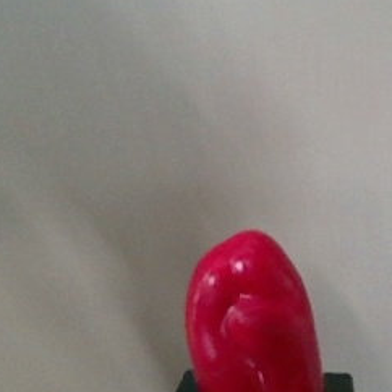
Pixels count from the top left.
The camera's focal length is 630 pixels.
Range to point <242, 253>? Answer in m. It's 0.14 meters away.
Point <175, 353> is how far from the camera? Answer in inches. Looks like 9 inches.
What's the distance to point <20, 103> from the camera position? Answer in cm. 22 centimeters.
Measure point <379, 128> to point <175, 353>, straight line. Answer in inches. Roughly 4 inches.
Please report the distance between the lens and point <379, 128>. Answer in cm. It's roughly 20 centimeters from the lens.
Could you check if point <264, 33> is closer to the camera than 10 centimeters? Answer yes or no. No.
